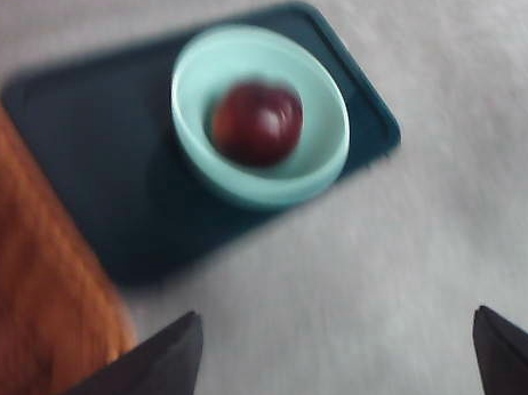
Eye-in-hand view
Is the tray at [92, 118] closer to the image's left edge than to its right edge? yes
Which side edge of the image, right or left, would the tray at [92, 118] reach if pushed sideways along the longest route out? right
